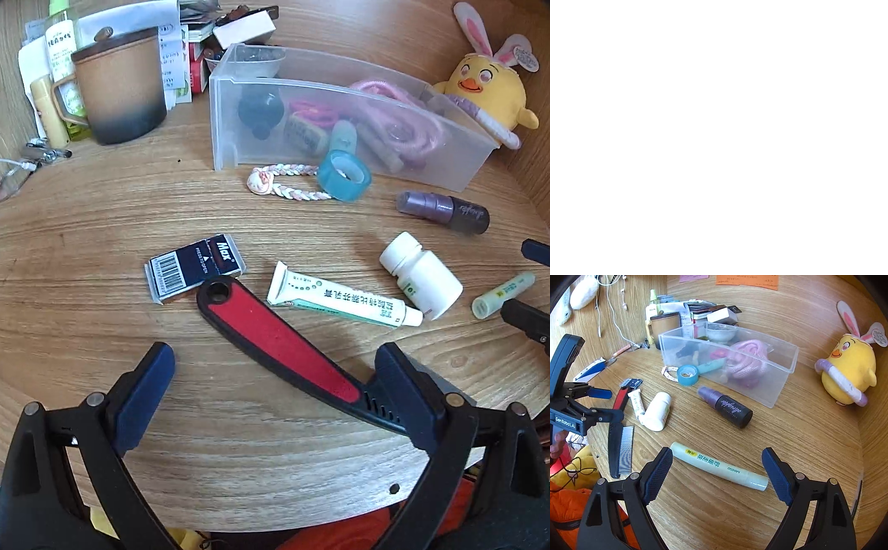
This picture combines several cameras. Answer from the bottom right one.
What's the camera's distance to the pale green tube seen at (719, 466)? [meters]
0.118 meters

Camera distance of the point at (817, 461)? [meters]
0.131 meters

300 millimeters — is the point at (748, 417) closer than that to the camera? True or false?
True

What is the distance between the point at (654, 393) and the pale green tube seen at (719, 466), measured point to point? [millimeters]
171 millimeters

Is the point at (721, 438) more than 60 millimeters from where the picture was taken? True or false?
True

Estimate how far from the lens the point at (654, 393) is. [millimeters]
210 millimeters

